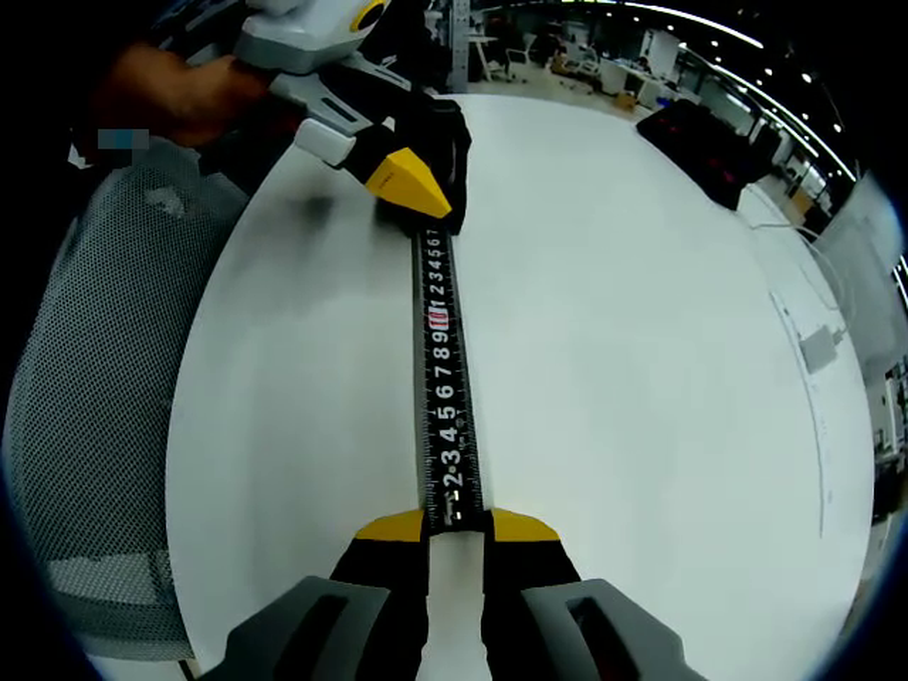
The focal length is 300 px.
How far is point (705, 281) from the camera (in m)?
0.185
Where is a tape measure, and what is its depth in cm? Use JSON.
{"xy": [449, 464], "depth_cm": 11.7}
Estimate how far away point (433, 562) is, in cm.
11.6
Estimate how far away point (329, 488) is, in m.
0.129
